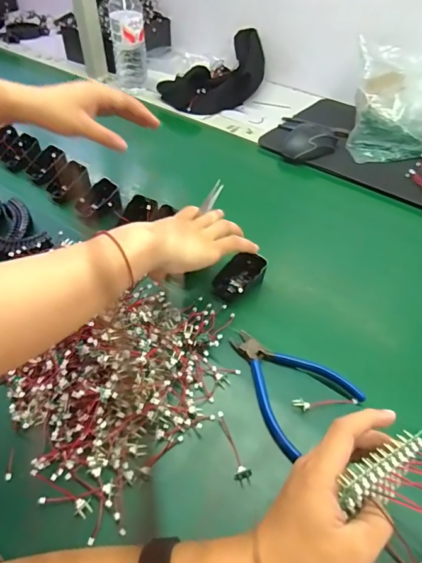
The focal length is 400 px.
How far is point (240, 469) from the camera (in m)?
0.37
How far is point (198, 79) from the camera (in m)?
0.88
